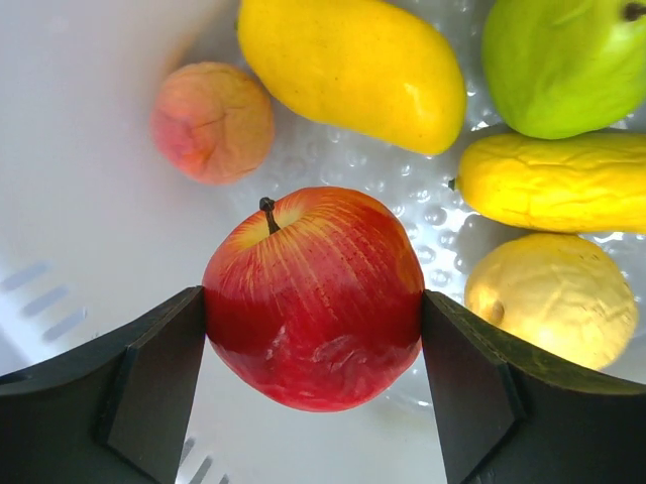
the point at (609, 171) depth (from camera) (inches) = 7.6
Euclidean the point at (609, 171)–the point at (582, 164) (inches) = 0.4
the point at (73, 281) z-depth (inches) = 6.9
the point at (344, 446) camera range (inches) = 10.4
the point at (582, 164) z-depth (inches) = 7.6
farther target (the point at (331, 428), the point at (137, 127)) = point at (331, 428)
depth at the point at (67, 256) (inches) = 7.0
